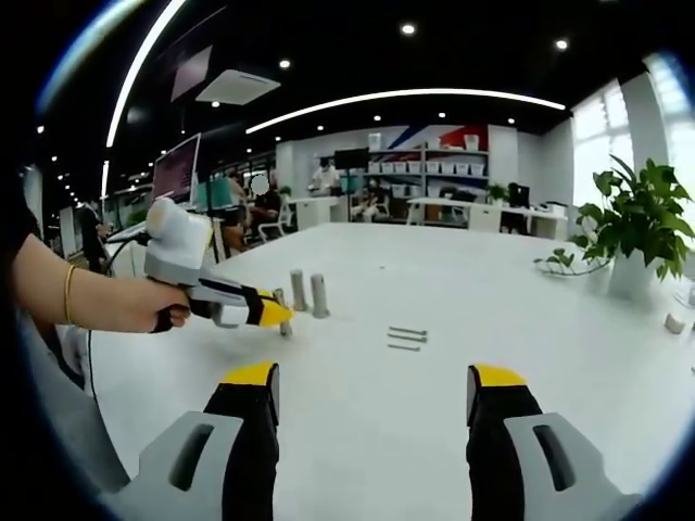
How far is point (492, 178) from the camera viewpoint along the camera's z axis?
13.992ft

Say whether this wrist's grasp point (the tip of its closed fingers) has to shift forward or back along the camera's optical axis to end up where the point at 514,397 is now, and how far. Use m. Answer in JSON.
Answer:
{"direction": "back", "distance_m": 0.038}

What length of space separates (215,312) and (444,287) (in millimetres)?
384

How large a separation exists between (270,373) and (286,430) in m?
0.09

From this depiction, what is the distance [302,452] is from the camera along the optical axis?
13.5 centimetres

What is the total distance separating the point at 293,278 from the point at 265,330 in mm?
91

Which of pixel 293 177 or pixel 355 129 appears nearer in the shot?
pixel 355 129

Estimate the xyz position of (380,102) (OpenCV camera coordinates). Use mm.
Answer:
(410, -3686, 4278)

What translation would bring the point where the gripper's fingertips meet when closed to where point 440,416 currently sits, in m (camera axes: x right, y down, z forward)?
(0.066, 0.075, 0.042)

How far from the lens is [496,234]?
2.963ft

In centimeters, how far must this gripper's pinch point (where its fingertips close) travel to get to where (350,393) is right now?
10.2

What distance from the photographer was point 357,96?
3.27 m

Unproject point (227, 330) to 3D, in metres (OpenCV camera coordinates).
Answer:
(-0.203, 0.099, 0.295)

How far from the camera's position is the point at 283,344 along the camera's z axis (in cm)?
27.4

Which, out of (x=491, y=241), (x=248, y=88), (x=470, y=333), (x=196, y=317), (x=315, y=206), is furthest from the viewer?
(x=315, y=206)

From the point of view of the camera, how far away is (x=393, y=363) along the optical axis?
242mm

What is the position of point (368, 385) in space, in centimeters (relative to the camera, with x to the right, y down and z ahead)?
(0.6, 12.2, 21.1)

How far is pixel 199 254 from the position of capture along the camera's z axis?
17.1cm

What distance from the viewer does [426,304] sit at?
36.7 centimetres

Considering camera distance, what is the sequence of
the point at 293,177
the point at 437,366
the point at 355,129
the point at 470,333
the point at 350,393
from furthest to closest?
the point at 293,177, the point at 355,129, the point at 470,333, the point at 437,366, the point at 350,393

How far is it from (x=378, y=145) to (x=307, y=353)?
565.2 cm

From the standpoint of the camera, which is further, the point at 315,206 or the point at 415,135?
the point at 415,135

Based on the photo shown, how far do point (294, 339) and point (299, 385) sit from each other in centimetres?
8.6

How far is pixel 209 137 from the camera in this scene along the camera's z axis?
4.605ft

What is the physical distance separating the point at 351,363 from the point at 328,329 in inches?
3.02

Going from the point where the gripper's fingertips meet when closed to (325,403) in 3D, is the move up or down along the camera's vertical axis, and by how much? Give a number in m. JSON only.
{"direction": "down", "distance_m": 0.069}

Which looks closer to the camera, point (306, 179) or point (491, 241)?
point (491, 241)
